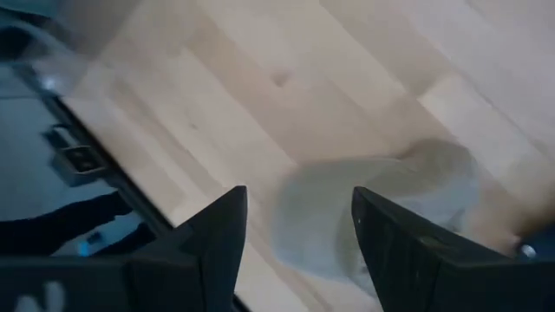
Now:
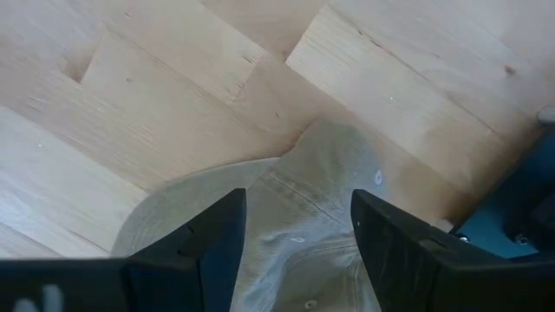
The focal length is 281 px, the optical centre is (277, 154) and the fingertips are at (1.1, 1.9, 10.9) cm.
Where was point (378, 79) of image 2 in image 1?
[483, 122]
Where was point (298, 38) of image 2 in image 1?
[429, 86]
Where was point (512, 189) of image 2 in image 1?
out of view
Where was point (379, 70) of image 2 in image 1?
[485, 117]
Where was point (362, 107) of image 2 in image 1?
[466, 138]
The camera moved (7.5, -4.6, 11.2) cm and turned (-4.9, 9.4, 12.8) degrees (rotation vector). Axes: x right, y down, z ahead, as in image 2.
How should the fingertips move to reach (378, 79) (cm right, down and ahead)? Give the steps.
Match in image 1: (483, 122)
Lens distortion: small
Corrected for the turn = (483, 122) rotated by (4.9, -9.4, -12.8) degrees = (409, 65)
Parallax in x = 409 - 378 = 31 px
Pixels from centre = 409 - 277 = 132 px
Depth = (focal length * move right - pixels from centre * move ahead) / parallax = (281 * 7.5 - 132 * 11.2) / 31 = (2107.5 - 1478.4) / 31 = 629.1 / 31 = 20.3 cm
Right of the camera = (x - centre x) * depth / focal length = (378 - 277) * 20.3 / 281 = 7.3 cm
Down from the camera = (y - centre y) * depth / focal length = (79 - 154) * 20.3 / 281 = -5.4 cm
From the fingertips = (right, down, depth) - fingertips = (7.3, -5.4, 20.3) - (1.1, 1.9, 10.9) = (6.2, -7.3, 9.4) cm
Between the fingers? no
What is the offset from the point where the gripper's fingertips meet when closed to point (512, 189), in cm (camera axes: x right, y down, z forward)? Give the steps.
Match in image 1: out of view, so can't triangulate
Depth by eye: about 19.2 cm
Right of the camera: about 16.3 cm
Down from the camera: about 2.4 cm
From the fingertips = (right, down, depth) - fingertips = (16.3, 2.4, 19.2) - (1.1, 1.9, 10.9) = (15.2, 0.5, 8.3) cm
Between the fingers? no
